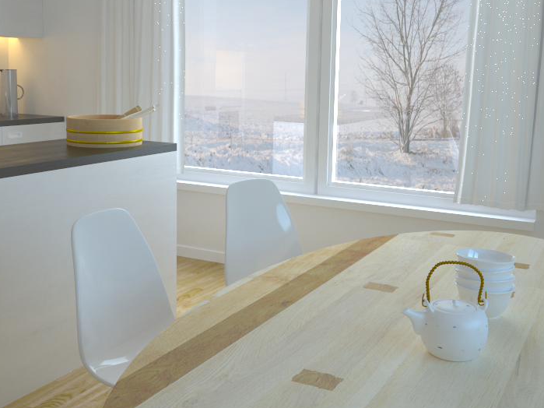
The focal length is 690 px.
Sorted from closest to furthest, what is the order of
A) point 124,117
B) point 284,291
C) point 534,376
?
point 534,376, point 284,291, point 124,117

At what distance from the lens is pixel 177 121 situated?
15.6 feet

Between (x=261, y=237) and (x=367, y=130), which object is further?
(x=367, y=130)

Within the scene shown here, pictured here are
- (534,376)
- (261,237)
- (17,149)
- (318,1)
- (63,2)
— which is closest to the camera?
(534,376)

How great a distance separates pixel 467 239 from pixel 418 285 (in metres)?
0.65

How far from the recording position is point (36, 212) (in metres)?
2.81

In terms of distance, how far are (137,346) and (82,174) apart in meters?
1.10

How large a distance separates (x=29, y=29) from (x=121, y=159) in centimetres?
251

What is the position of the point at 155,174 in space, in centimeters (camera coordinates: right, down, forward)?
(-59, -15, 348)

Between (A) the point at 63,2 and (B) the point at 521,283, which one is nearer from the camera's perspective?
(B) the point at 521,283

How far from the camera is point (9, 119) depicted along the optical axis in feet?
16.2

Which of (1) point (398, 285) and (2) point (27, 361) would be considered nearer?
(1) point (398, 285)

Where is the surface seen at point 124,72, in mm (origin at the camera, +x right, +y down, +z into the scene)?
(-1052, -938, 4887)

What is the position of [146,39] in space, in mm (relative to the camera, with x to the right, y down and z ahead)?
(-872, -1145, 4739)

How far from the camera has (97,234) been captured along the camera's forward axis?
212cm

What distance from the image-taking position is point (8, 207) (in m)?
2.68

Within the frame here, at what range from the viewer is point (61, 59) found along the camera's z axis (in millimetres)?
5254

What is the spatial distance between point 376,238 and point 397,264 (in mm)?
343

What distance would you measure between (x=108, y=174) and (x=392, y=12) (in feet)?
6.62

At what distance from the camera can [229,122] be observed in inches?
187

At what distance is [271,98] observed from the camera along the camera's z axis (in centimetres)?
457

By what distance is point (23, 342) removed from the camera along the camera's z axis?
284 centimetres

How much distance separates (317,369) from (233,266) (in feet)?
4.12
